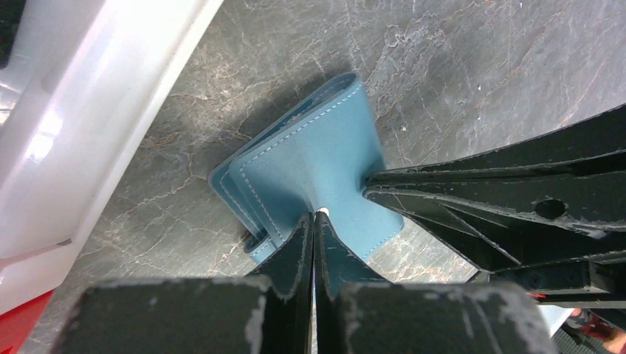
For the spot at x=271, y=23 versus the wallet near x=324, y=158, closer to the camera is the spot at x=271, y=23.
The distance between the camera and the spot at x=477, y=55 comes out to 20.1cm.
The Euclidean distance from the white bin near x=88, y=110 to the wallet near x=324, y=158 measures 9.4cm.
